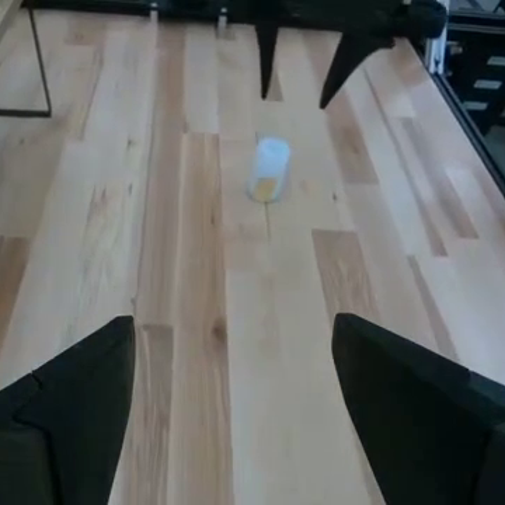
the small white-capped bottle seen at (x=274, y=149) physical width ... 3.2 cm
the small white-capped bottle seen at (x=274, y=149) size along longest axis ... 6.4 cm
